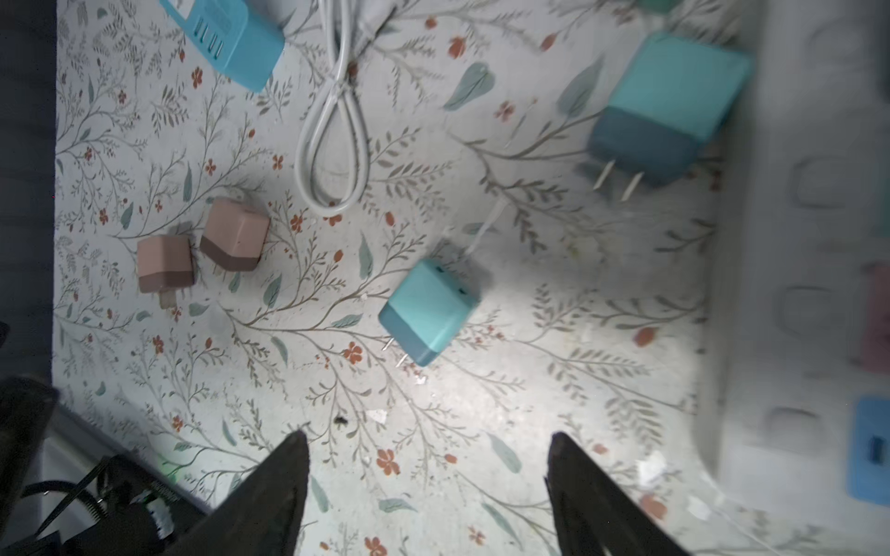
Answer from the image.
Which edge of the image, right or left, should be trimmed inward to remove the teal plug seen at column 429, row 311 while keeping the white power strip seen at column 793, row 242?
Left.

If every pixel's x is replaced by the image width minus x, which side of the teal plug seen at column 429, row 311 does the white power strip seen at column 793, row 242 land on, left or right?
Left.

